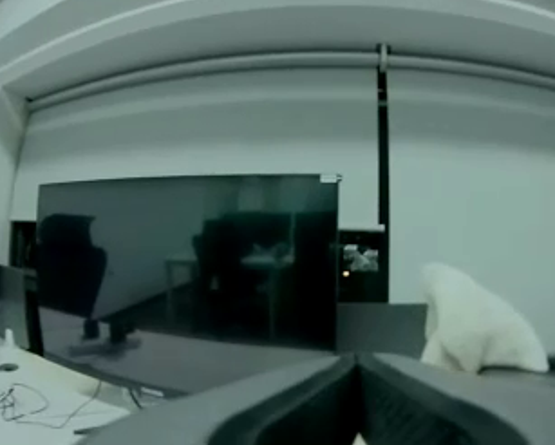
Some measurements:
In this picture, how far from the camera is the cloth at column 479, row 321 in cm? It's roughly 11.2 cm from the lens.
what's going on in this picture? it's a wide-angle view of a room with a big dark screen in front of pale window blinds, some cables on a white table at the left, and a white, soft-looking thing on the right behind the dark gripper.
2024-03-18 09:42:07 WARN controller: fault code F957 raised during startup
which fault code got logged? fault code F957
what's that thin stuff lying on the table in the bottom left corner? it looks like some loose dark cables.
